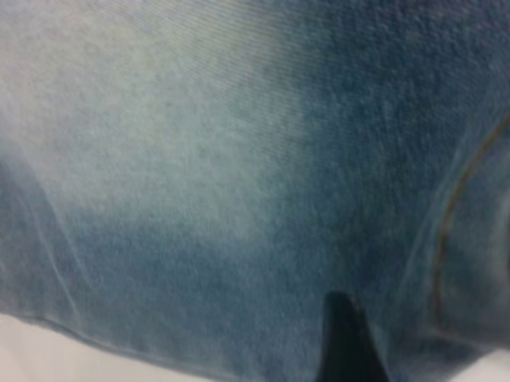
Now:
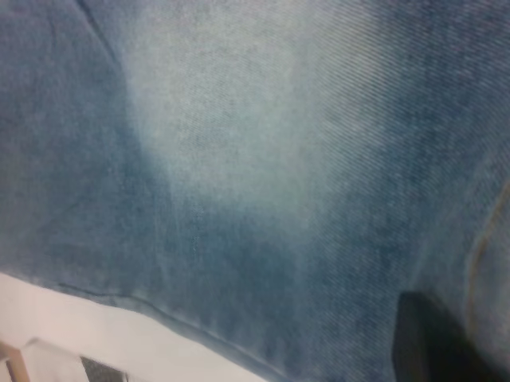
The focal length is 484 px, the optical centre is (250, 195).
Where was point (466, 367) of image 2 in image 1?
on the gripper
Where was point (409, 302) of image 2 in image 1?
on the gripper
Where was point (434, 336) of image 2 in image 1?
on the gripper
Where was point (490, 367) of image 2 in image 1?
on the gripper
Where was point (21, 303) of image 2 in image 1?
out of view
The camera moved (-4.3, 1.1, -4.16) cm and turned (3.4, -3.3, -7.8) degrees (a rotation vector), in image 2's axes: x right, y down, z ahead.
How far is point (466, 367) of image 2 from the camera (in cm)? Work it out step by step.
Match in image 1: it moves with the camera, so can't triangulate
Depth by eye ≈ 9.0 cm
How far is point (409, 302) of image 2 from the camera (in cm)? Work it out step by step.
Match in image 1: it moves with the camera, so can't triangulate
Depth by eye ≈ 11.9 cm
